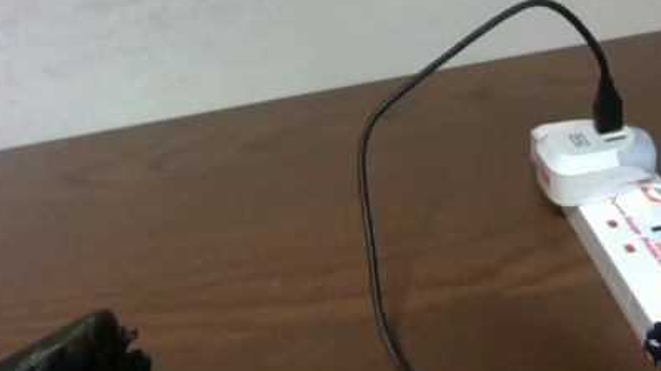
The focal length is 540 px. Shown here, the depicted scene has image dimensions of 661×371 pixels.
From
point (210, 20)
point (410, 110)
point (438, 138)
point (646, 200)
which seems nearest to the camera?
point (646, 200)

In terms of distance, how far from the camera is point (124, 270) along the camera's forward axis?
0.417 meters

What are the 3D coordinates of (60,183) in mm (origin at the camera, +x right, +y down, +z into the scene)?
(-266, -3, 563)

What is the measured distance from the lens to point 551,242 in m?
0.329

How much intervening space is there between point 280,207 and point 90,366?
13.69 inches

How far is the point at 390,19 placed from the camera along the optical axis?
57.3cm

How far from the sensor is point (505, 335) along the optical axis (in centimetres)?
28.4

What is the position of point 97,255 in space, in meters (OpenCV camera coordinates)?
(-0.179, 0.053, 0.440)

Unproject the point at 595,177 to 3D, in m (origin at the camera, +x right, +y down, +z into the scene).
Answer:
(0.160, -0.005, 0.312)

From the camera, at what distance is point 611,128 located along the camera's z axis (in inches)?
12.48

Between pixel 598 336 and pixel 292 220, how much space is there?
22.9cm

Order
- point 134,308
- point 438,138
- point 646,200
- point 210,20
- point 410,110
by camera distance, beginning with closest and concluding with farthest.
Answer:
point 646,200
point 134,308
point 438,138
point 410,110
point 210,20

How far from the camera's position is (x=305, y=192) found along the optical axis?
1.456 feet

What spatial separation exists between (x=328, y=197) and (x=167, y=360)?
16.5 cm

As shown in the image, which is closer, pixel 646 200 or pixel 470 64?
pixel 646 200

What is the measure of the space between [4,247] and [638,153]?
49.6 cm

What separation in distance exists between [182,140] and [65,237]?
0.154 m

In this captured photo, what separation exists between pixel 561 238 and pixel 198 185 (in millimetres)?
311

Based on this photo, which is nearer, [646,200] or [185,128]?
[646,200]

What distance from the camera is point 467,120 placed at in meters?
0.476

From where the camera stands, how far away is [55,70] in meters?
0.620

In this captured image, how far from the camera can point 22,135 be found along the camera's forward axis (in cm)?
66.7
